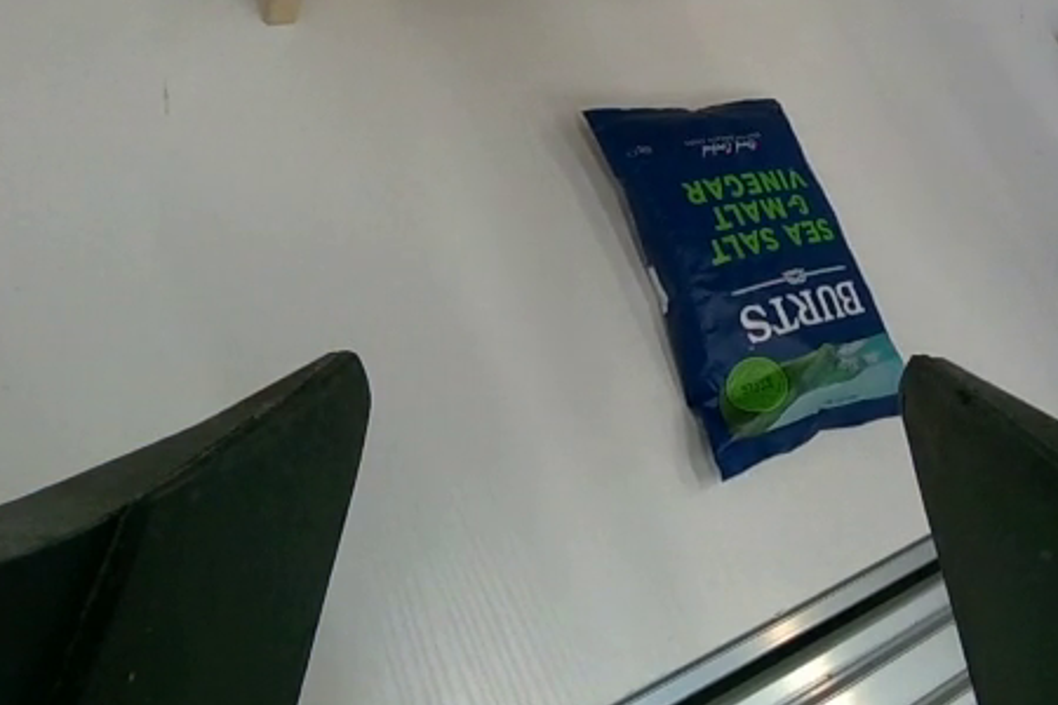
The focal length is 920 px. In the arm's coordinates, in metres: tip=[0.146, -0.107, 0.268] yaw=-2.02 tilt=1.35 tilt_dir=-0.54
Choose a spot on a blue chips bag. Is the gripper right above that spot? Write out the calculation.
Blue chips bag: at (786, 356)
Where the gripper would land: (398, 580)
Gap right in the picture ≈ 0.168 m
Gap up in the picture ≈ 0.111 m
Picture right, in the arm's axes = (cos(yaw), sin(yaw)) = (cos(-2.02), sin(-2.02)) = (-0.434, -0.901)
Picture up, in the arm's axes = (-sin(yaw), cos(yaw)) = (0.901, -0.434)
Move = gap right × picture right + gap up × picture up = 0.168 × (-0.434, -0.901) + 0.111 × (0.901, -0.434) = (0.027, -0.200) m
Target = tip + move = (0.146, -0.107) + (0.027, -0.200) = (0.173, -0.307) m
Distance to move = √(0.027² + (-0.200)²) = 0.202 m
Lined up (within 0.02 m)? 0.202 ≥ 0.02, so no
